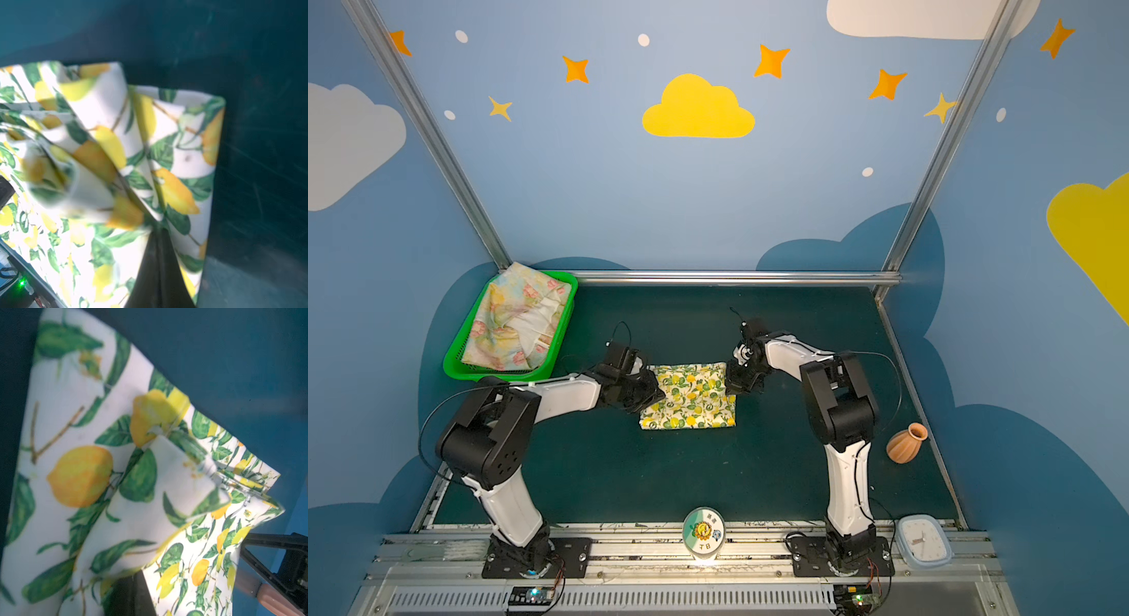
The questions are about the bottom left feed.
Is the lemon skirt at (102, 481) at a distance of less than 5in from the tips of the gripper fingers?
yes

